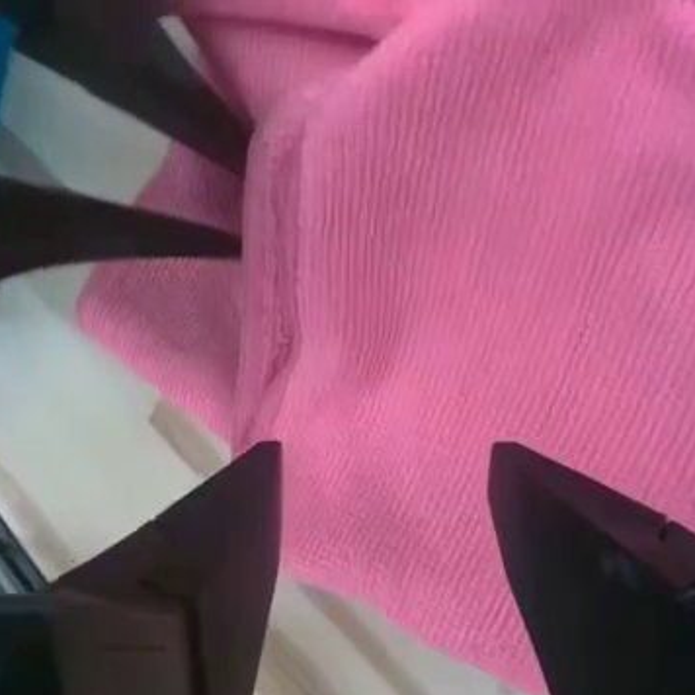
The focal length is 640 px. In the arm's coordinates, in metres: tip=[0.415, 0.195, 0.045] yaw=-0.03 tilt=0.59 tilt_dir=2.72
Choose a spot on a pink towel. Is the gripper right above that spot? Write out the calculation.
Pink towel: pixel (586, 211)
Going straight down, the gripper lands at: (481, 407)
Offset right in the picture: about 0.020 m
Offset up in the picture: about 0.045 m
Picture right, in the arm's axes = (cos(yaw), sin(yaw)) = (cos(-0.03), sin(-0.03)) = (1.000, -0.030)
Picture up, in the arm's axes = (-sin(yaw), cos(yaw)) = (0.030, 1.000)
Move = offset right * picture right + offset up * picture up = 0.020 * (1.000, -0.030) + 0.045 * (0.030, 1.000) = (0.021, 0.044) m
Goal = tip + move = (0.415, 0.195) + (0.021, 0.044) = (0.436, 0.239) m
Length of the move = sqrt(0.021^2 + 0.044^2) = 0.049 m
Lined up (within 0.02 m)? 0.049 >= 0.02, so no
